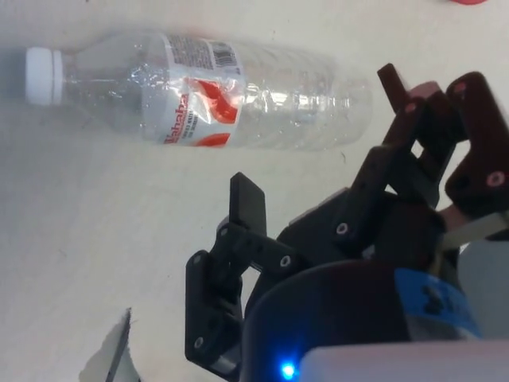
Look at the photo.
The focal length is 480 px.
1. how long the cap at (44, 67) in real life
About 3.1 centimetres
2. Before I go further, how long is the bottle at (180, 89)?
About 22.6 centimetres
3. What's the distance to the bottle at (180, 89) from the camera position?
About 28.2 centimetres
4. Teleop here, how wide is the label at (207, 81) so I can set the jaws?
About 4.6 centimetres
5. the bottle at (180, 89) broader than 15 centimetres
Nope
